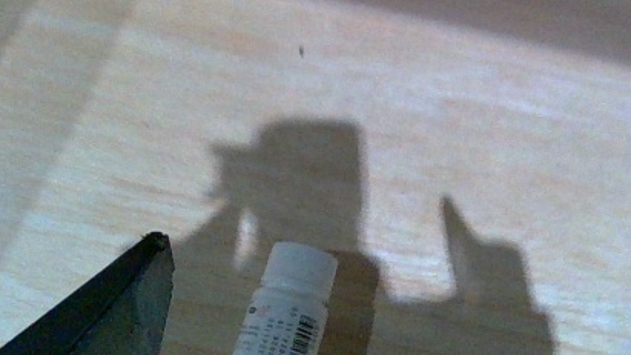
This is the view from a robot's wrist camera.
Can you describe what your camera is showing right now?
A small white capped container with a printed label is on a light wooden surface, with dark shadows around it and a dark gripper finger at the lower left.
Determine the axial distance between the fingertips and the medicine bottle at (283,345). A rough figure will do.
68 mm
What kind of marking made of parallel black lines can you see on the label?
There is a barcode printed on the label.
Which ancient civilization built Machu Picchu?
The Inca
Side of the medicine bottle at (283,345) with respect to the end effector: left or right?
left
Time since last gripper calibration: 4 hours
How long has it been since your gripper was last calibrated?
It has been 4 hours since my gripper was last calibrated.
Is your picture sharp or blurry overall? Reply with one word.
Blurry
